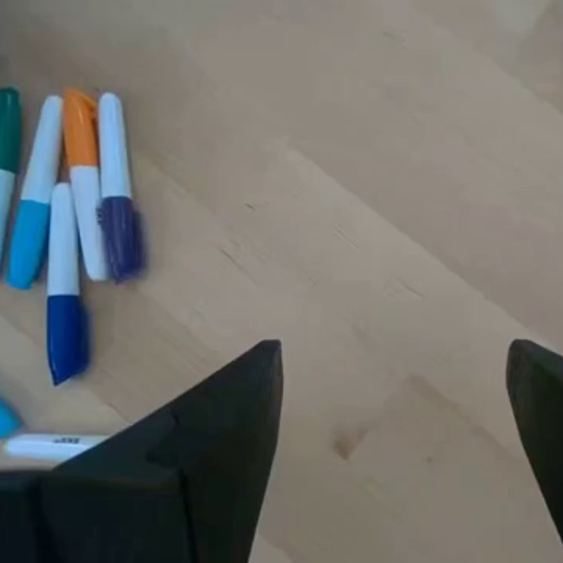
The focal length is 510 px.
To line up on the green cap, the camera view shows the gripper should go up.
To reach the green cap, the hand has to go left.
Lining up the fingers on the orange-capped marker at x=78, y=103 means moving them 13.5 centimetres to the left and 5.1 centimetres up.
